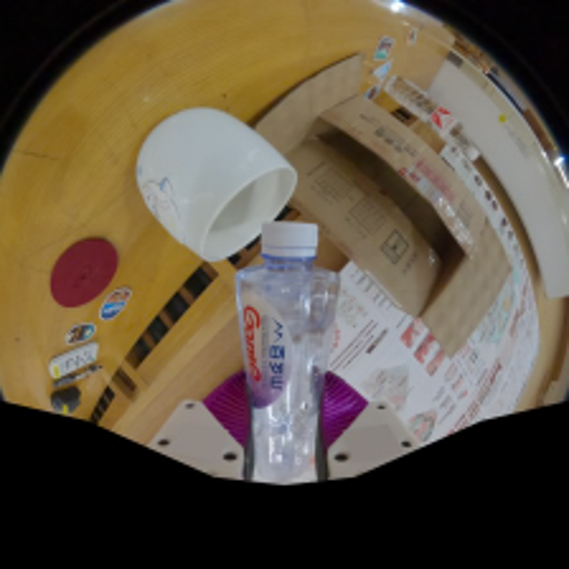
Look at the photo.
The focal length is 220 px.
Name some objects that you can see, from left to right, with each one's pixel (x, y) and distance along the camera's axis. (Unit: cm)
1. round blue sticker: [118, 301]; 23.3 cm
2. white cup: [207, 176]; 9.7 cm
3. cardboard box: [369, 181]; 29.0 cm

